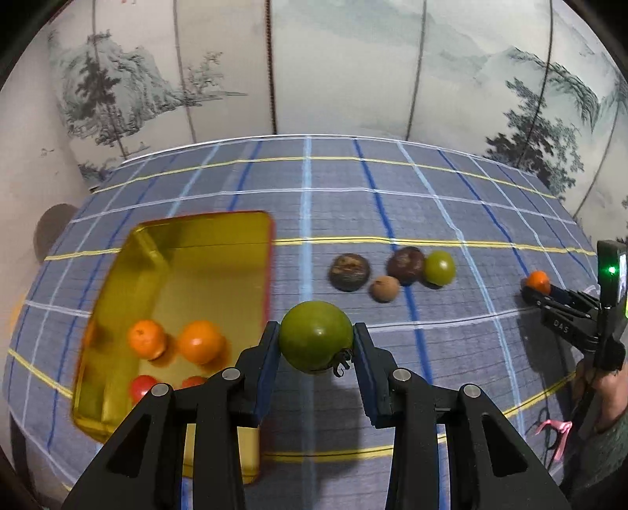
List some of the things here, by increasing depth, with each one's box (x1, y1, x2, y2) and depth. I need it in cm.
- red tomato: [129, 375, 159, 404]; 13.8 cm
- red tomato: [181, 376, 207, 388]; 15.0 cm
- dark brown round fruit: [369, 275, 400, 303]; 21.2 cm
- dark brown round fruit: [328, 253, 371, 292]; 22.1 cm
- dark brown round fruit: [386, 247, 425, 286]; 22.3 cm
- yellow tray: [72, 211, 274, 483]; 24.3 cm

